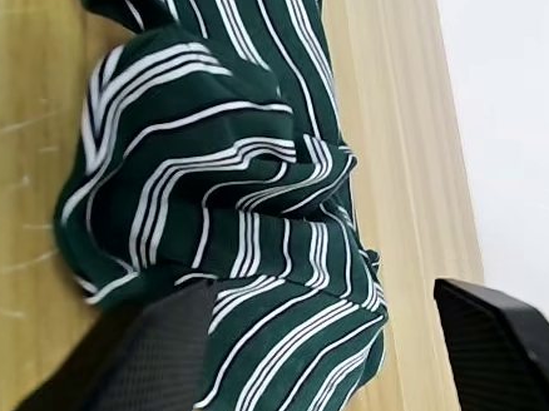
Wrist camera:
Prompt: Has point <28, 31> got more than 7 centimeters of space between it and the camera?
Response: Yes.

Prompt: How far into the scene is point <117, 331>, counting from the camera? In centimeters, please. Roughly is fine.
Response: The camera is 6 centimeters from point <117, 331>.

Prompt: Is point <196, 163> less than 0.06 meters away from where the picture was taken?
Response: No.

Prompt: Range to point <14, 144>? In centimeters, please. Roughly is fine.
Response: I'd say 12 centimeters.

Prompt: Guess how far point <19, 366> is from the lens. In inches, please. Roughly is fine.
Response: About 4 inches.

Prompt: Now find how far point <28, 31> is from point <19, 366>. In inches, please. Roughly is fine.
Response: roughly 4 inches

